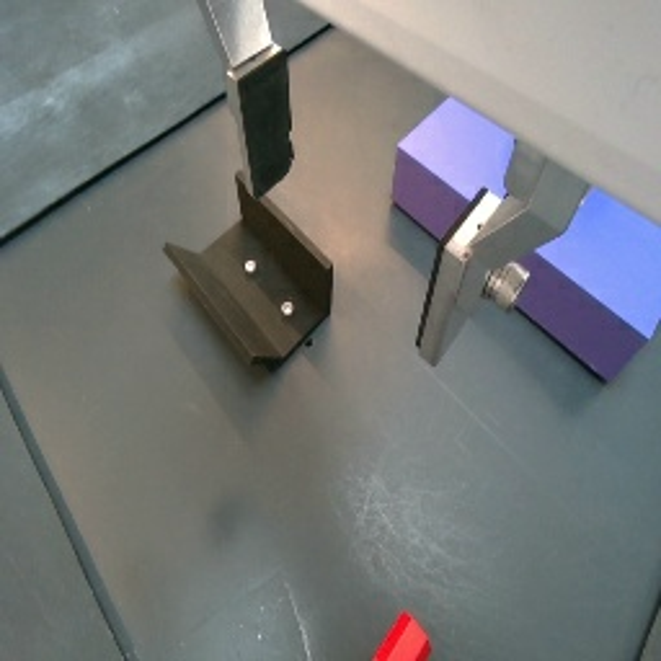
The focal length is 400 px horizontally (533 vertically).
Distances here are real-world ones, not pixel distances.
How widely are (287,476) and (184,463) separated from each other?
78mm

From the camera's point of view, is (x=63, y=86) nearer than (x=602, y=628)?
No

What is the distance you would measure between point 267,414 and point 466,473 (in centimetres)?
15.4

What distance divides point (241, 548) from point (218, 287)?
0.534 ft

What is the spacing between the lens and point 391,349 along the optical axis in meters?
0.34

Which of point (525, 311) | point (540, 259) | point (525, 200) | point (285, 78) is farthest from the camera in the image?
point (525, 311)

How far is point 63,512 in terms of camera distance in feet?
0.94

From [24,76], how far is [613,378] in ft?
1.91

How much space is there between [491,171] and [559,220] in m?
0.30

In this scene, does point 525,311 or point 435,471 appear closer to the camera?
point 435,471

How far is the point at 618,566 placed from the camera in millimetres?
271

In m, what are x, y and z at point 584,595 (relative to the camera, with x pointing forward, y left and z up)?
(0.263, -0.172, -0.131)

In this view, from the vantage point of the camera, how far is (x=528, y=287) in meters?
0.34

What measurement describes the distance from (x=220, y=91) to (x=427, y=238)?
0.29m

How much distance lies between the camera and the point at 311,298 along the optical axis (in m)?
0.36

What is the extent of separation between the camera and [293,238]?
33.5 cm

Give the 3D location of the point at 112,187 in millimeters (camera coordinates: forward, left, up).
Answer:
(428, 226, 115)

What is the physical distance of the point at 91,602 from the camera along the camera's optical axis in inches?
9.92

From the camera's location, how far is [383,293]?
369 millimetres

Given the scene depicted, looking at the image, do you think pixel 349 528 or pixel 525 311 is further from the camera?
pixel 525 311

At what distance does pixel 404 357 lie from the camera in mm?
340

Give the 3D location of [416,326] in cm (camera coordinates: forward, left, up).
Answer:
(35.3, -8.2, 0.2)

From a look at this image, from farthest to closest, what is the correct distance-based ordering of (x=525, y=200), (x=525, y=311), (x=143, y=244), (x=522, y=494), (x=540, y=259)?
(x=143, y=244), (x=525, y=311), (x=540, y=259), (x=522, y=494), (x=525, y=200)
